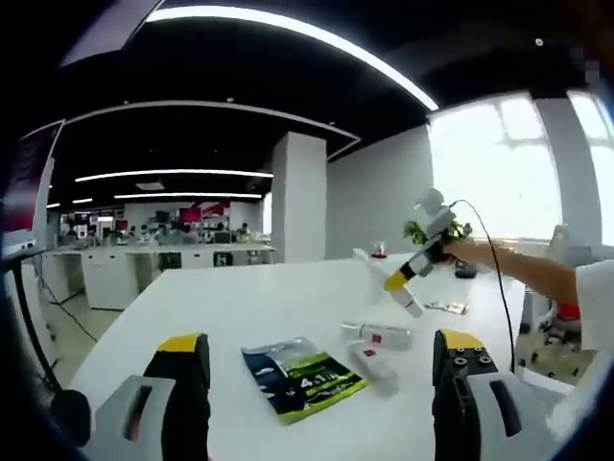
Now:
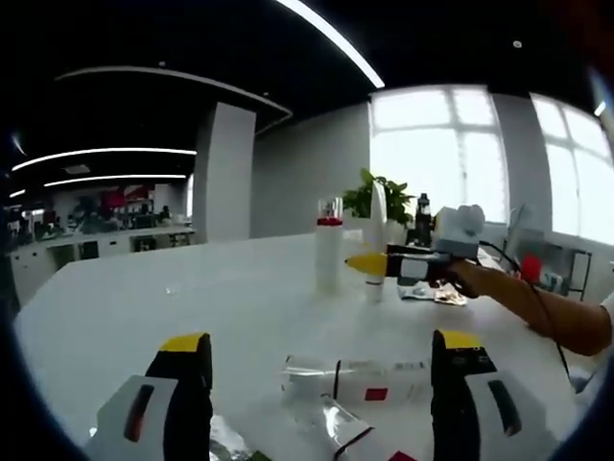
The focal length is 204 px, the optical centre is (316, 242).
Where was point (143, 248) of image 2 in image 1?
[220, 261]
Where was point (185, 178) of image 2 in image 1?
[261, 198]
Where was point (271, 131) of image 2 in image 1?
[342, 155]
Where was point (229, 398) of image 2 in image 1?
[316, 336]
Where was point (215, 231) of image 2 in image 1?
[292, 250]
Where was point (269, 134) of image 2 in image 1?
[339, 159]
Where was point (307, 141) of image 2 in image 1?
[375, 165]
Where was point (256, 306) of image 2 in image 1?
[332, 303]
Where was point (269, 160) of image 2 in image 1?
[340, 184]
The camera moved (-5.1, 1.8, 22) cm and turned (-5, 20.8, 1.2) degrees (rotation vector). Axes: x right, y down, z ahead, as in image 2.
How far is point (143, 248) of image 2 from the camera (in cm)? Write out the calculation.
Match in image 1: (220, 261)
Lens distortion: too large to triangulate
Estimated depth: about 305.9 cm
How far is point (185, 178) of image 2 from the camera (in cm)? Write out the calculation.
Match in image 1: (261, 198)
Lens distortion: too large to triangulate
Estimated depth: about 405.9 cm
